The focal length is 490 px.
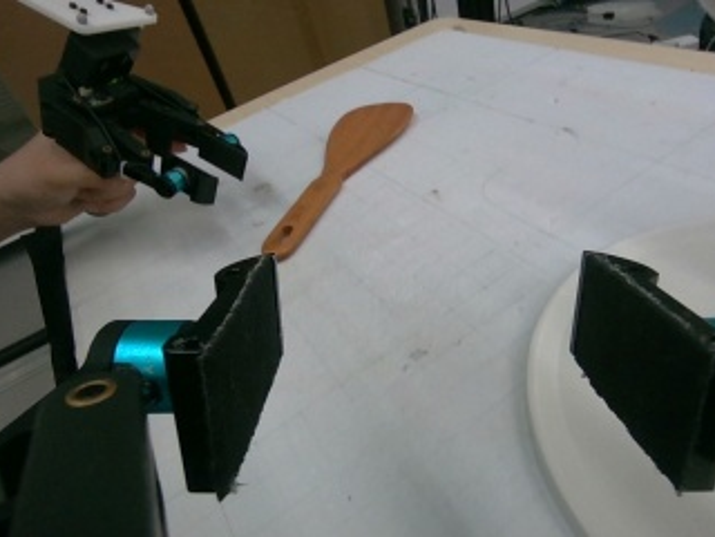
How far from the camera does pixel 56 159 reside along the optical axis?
1.183ft

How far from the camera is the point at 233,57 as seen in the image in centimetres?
188.8

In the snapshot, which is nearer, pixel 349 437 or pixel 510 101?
pixel 349 437

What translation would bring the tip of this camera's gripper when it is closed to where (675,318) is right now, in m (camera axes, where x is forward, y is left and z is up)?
(-0.040, -0.035, -0.001)

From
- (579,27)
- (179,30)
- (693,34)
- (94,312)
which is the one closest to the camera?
(94,312)

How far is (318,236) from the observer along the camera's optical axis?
0.347 meters

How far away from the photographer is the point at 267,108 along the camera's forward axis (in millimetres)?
572

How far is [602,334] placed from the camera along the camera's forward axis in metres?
0.093

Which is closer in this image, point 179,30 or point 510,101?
point 510,101

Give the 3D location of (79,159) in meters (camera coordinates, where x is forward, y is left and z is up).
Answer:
(0.360, 0.202, 0.079)

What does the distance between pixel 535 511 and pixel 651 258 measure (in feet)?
0.450

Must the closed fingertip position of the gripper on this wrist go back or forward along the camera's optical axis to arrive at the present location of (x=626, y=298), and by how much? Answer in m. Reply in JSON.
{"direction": "back", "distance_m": 0.027}

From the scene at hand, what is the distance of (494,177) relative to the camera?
0.344m

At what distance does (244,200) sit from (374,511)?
29.0cm

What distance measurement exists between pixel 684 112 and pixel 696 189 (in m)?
0.099

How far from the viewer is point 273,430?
23.3 cm

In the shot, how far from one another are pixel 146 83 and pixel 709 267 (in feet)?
1.273

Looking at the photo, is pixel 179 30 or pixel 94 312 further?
pixel 179 30

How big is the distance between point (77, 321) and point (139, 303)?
4.8cm

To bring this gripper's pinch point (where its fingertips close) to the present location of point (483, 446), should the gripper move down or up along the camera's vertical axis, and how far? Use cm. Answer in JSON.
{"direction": "down", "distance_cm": 6.7}

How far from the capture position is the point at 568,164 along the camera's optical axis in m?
0.332

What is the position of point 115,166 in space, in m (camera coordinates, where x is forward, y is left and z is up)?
(0.320, 0.156, 0.066)

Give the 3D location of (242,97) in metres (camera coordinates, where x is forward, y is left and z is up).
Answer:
(1.974, 0.462, 0.689)

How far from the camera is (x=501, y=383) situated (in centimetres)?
21.9

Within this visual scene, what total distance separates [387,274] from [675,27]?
2444 mm

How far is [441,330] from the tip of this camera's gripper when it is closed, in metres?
0.146

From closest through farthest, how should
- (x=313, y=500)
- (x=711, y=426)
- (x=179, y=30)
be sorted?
(x=711, y=426), (x=313, y=500), (x=179, y=30)
